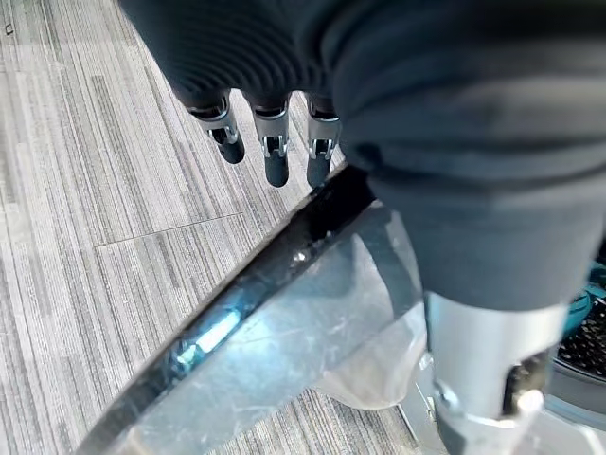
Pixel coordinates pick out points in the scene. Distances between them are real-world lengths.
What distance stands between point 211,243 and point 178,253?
0.224 ft

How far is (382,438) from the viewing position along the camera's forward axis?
603 millimetres

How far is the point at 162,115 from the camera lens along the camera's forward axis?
0.71 meters

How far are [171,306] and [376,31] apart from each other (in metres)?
0.61

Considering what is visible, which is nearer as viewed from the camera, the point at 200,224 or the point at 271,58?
the point at 271,58

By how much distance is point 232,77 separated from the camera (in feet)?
0.30

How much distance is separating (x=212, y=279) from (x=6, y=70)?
2.154 ft

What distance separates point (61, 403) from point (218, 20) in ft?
2.06

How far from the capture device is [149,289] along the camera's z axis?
57.2cm

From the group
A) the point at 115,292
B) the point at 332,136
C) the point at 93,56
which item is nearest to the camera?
the point at 332,136

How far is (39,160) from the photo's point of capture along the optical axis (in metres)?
0.60

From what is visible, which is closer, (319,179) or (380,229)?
(380,229)

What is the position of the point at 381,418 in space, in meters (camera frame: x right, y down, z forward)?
(0.148, 0.360, 0.615)

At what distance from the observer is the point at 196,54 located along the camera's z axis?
84 millimetres

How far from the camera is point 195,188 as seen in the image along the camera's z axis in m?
0.67

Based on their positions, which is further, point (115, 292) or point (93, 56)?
point (93, 56)

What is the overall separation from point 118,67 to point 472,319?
945 mm

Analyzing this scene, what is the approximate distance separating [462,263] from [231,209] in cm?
66.1

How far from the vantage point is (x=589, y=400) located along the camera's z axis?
1.149 feet

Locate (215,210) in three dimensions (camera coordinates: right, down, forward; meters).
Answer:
(-0.213, -0.076, 0.668)

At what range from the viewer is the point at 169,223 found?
0.63 meters

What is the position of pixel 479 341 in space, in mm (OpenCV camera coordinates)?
(37, 21, 64)

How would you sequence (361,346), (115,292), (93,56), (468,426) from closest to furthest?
(468,426) < (361,346) < (115,292) < (93,56)
